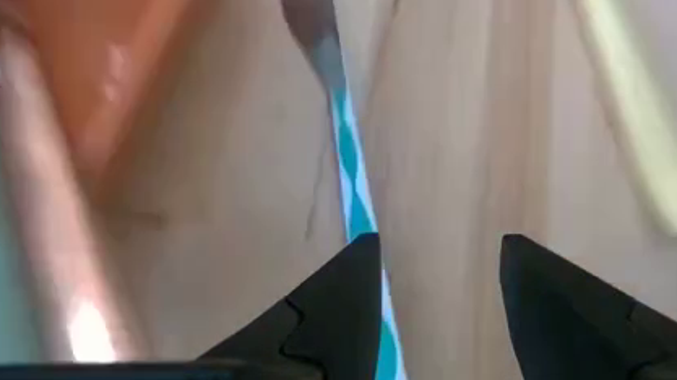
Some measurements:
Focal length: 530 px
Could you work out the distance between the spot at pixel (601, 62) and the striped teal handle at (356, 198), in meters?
Roughly 0.113 m

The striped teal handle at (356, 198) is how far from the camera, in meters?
Roughly 0.182 m

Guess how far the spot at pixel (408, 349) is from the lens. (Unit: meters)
Roughly 0.180 m

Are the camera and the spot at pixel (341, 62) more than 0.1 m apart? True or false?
True

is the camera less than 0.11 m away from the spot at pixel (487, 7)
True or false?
False

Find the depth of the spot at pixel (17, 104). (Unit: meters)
Roughly 0.165 m

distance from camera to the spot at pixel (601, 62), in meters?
Roughly 0.197 m

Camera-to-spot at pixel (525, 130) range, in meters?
Roughly 0.192 m

